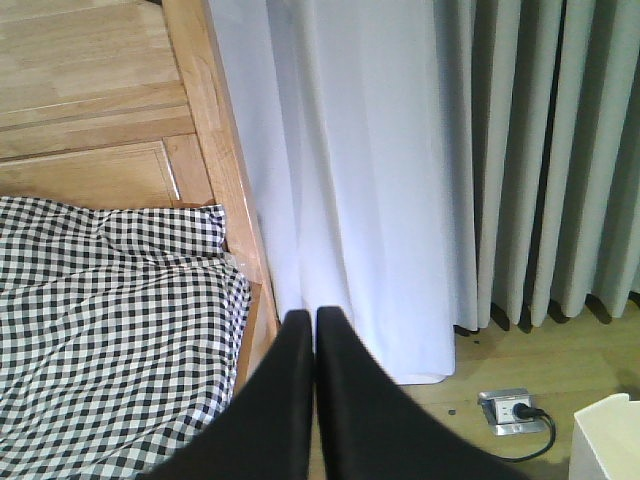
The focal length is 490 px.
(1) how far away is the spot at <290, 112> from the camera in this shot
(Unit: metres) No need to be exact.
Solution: I'd estimate 1.02 metres.
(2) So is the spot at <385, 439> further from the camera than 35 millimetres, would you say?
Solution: yes
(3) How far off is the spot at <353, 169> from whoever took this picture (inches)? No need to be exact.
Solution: I'd say 40 inches.
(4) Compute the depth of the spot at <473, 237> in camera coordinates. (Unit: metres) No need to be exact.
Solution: Around 1.21 metres.
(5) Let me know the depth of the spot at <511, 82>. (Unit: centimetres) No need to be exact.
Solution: It's 105 centimetres away.
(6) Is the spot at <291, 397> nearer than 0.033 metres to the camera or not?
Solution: no
